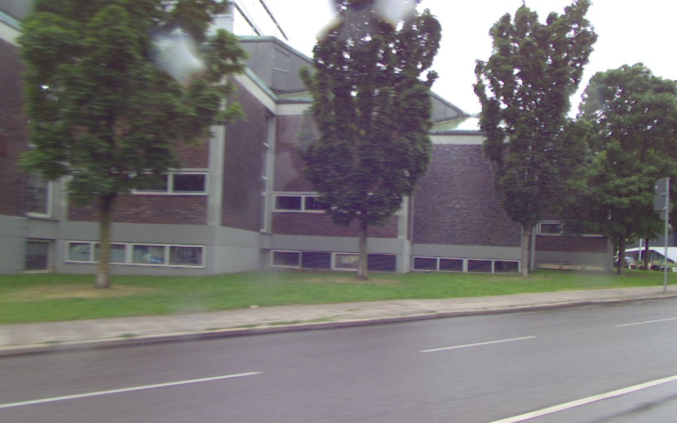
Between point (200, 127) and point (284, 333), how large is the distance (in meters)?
8.16

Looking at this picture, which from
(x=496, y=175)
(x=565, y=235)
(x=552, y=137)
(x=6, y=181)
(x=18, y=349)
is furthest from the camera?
(x=565, y=235)

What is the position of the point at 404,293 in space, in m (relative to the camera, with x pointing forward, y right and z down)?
(16.03, 2.03, 2.43)

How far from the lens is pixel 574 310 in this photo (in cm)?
1441

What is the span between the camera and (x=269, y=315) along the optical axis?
38.3 ft

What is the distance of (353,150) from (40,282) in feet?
42.4

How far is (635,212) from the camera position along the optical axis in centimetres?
2969

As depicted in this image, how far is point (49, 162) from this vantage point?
14.4m

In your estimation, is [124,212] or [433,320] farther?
[124,212]

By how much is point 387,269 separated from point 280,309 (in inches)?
584

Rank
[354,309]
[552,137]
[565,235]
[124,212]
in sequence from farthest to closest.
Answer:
[565,235] > [552,137] > [124,212] > [354,309]

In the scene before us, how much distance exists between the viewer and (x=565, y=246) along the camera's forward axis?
3900 cm

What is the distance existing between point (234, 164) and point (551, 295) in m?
13.8

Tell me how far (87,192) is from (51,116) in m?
2.38

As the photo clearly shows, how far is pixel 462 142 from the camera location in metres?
33.9

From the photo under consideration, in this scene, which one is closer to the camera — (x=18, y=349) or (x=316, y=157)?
(x=18, y=349)

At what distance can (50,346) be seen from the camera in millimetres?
8449

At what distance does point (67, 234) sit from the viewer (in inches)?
882

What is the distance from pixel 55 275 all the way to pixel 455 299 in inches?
529

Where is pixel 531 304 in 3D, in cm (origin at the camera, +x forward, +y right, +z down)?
(1536, 568, 261)

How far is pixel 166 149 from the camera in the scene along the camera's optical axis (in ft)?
49.2

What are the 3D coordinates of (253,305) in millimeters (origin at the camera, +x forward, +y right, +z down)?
(13072, -2108, 2247)

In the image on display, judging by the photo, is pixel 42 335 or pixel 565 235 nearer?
pixel 42 335
